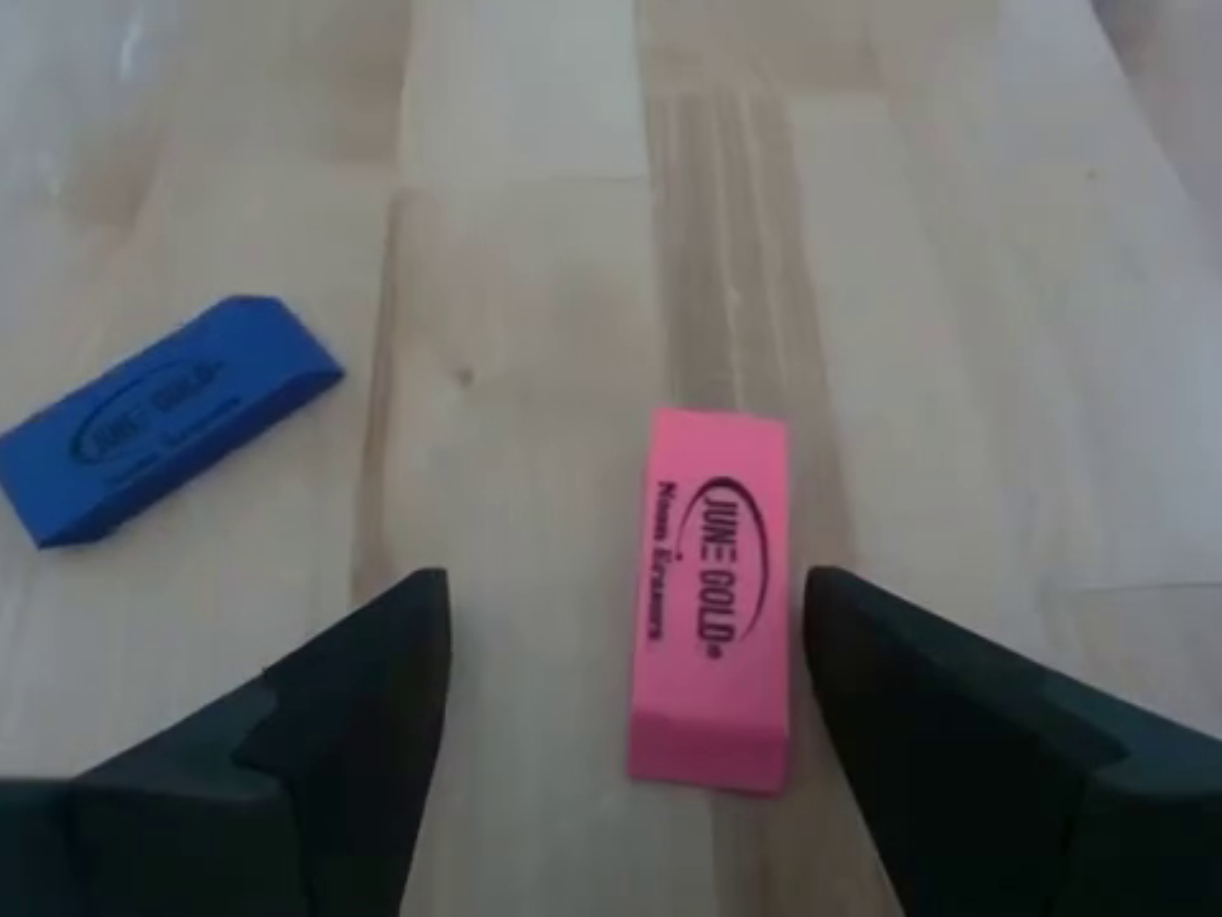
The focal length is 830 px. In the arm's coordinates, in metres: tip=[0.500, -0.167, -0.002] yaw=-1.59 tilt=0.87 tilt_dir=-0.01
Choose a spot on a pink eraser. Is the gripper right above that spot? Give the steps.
Pink eraser: pixel (711, 599)
Spot straight below the gripper: (632, 609)
Offset right in the picture ≈ 0.010 m
Offset up in the picture ≈ -0.002 m
Picture right, in the arm's axes = (cos(yaw), sin(yaw)) = (cos(-1.59), sin(-1.59)) = (-0.019, -1.000)
Picture up, in the arm's axes = (-sin(yaw), cos(yaw)) = (1.000, -0.019)
Move = offset right * picture right + offset up * picture up = 0.010 * (-0.019, -1.000) + (-0.002) * (1.000, -0.019) = (-0.002, -0.010) m
New position = tip + move = (0.500, -0.167) + (-0.002, -0.010) = (0.498, -0.177) m
Distance to move = sqrt((-0.002)^2 + (-0.010)^2) = 0.010 m
Lined up (within 0.02 m)? 0.010 < 0.02, so yes
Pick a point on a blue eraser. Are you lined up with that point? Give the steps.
Blue eraser: pixel (164, 457)
Spot straight below the gripper: (632, 609)
Offset right in the picture ≈ -0.065 m
Offset up in the picture ≈ 0.022 m
Picture right, in the arm's axes = (cos(yaw), sin(yaw)) = (cos(-1.59), sin(-1.59)) = (-0.019, -1.000)
Picture up, in the arm's axes = (-sin(yaw), cos(yaw)) = (1.000, -0.019)
Move = offset right * picture right + offset up * picture up = -0.065 * (-0.019, -1.000) + 0.022 * (1.000, -0.019) = (0.023, 0.065) m
New position = tip + move = (0.500, -0.167) + (0.023, 0.065) = (0.523, -0.102) m
Distance to move = sqrt(0.023^2 + 0.065^2) = 0.069 m
Lined up (within 0.02 m)? 0.069 >= 0.02, so no
